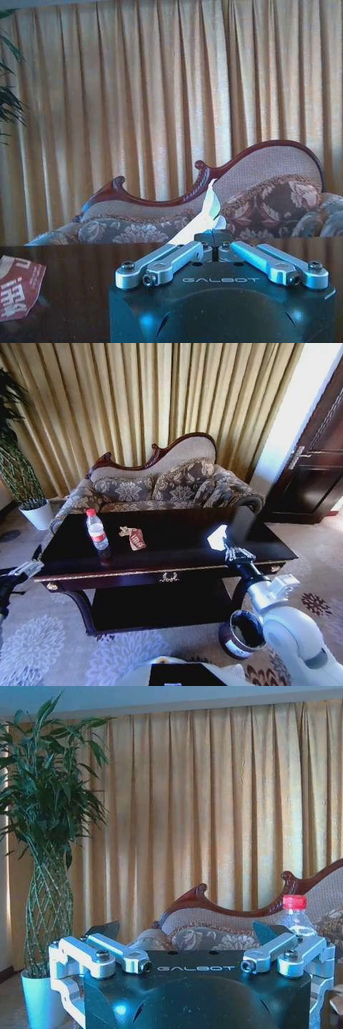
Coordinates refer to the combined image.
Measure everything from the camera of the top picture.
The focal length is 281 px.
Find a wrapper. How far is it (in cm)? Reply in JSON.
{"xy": [11, 289], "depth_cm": 45.3}
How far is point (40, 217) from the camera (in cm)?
253.0
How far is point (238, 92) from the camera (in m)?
2.376
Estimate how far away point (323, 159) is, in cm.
236.9
